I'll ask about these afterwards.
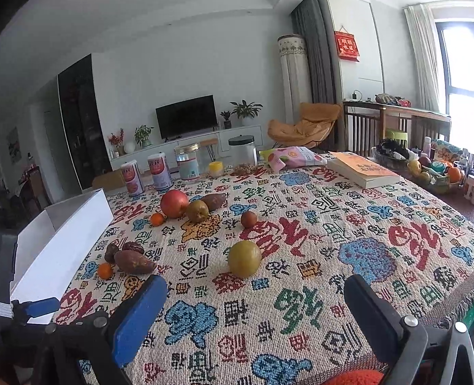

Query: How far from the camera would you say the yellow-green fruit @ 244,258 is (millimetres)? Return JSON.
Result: {"result_mm": 270}
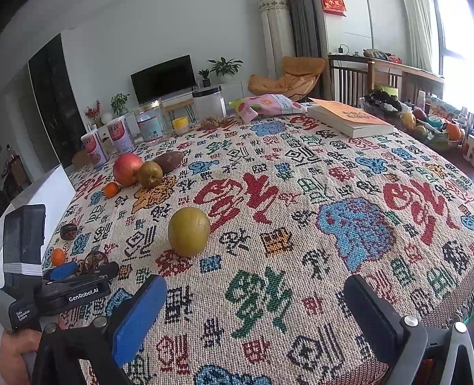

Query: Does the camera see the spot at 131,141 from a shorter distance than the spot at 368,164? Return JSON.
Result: {"result": false}
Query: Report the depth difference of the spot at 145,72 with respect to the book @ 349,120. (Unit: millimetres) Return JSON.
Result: {"result_mm": 1996}
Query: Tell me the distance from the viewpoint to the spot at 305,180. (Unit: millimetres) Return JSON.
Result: {"result_mm": 299}
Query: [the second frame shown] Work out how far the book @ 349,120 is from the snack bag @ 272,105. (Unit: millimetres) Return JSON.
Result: {"result_mm": 231}
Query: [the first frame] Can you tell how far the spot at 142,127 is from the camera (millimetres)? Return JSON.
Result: {"result_mm": 2860}
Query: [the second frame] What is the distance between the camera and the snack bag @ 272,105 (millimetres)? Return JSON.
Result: {"result_mm": 551}
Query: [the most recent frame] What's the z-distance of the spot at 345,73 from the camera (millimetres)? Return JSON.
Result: {"result_mm": 1733}
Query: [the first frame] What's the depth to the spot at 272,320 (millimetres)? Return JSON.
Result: {"result_mm": 211}
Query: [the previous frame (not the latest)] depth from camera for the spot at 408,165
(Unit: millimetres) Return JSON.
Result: {"result_mm": 624}
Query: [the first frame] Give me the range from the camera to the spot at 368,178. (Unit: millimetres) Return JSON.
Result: {"result_mm": 460}
